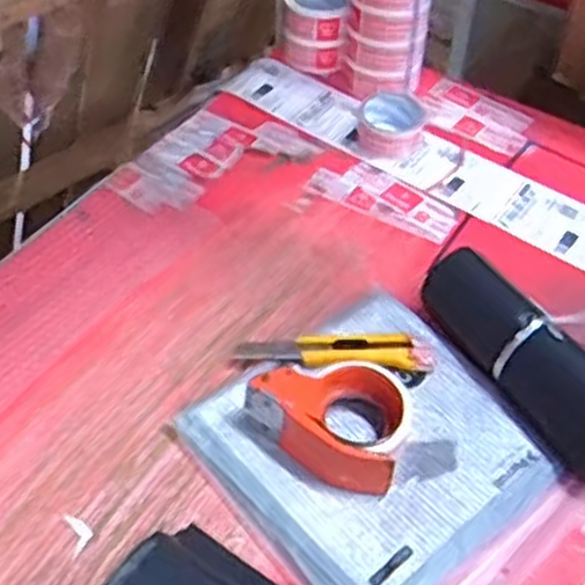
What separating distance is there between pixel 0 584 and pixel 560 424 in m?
0.506

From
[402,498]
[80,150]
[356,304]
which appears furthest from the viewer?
[80,150]

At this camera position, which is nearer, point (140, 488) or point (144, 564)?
point (144, 564)

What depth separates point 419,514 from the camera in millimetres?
781

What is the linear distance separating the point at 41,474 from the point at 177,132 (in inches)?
19.88

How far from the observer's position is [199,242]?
1010mm

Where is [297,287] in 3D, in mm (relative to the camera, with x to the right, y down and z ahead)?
(5, -7, 964)

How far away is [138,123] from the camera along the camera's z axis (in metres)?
1.567

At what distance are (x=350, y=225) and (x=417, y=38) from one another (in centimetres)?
29.1

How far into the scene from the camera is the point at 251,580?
733 mm

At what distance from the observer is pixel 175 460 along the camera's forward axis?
82.1 centimetres

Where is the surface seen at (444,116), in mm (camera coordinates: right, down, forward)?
(208, -241, 1168)

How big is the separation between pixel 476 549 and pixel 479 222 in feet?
1.375

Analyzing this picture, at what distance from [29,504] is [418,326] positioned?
1.342 ft

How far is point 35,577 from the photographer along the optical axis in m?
0.744

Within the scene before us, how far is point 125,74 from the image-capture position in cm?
140.8

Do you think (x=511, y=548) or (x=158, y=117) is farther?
(x=158, y=117)

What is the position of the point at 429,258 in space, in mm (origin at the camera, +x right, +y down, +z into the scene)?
(158, -40, 1003)

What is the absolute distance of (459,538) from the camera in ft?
2.515

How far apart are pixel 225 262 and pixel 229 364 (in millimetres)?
148

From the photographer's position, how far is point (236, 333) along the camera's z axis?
922 mm

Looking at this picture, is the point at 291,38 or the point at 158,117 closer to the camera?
the point at 291,38

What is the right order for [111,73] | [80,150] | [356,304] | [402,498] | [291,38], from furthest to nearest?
[80,150] > [111,73] > [291,38] > [356,304] > [402,498]
